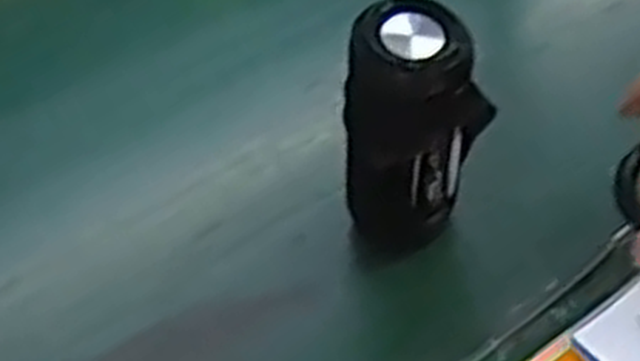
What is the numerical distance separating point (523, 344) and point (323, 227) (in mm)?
156

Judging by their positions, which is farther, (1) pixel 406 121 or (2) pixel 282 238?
(2) pixel 282 238

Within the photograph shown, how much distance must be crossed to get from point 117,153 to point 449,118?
598 mm

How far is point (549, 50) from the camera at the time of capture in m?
0.876

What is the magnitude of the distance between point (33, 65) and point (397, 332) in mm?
581

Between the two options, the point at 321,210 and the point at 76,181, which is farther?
the point at 76,181

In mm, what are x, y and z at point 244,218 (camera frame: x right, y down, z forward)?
(-47, 23, 698)

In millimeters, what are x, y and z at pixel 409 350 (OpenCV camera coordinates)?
(57, 107, 705)

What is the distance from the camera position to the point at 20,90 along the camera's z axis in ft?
3.777

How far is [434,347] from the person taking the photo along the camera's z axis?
698 mm

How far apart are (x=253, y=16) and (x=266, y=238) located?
51.7 centimetres

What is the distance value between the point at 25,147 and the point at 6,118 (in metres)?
0.037

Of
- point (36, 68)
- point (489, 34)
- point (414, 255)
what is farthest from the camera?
point (36, 68)

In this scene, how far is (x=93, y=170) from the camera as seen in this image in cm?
115.5

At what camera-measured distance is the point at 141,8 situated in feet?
4.064

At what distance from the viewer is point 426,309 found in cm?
69.3

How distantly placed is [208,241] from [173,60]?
53.9 centimetres

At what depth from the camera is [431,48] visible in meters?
0.590

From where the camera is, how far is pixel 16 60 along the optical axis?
3.699 feet

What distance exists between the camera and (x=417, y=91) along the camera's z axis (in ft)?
1.893

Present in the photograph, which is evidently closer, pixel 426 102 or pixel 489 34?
pixel 426 102

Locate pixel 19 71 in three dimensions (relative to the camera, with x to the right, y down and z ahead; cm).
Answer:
(-30.0, -10.9, 113.4)

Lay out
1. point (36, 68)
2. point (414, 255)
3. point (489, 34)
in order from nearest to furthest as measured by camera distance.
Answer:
point (414, 255)
point (489, 34)
point (36, 68)
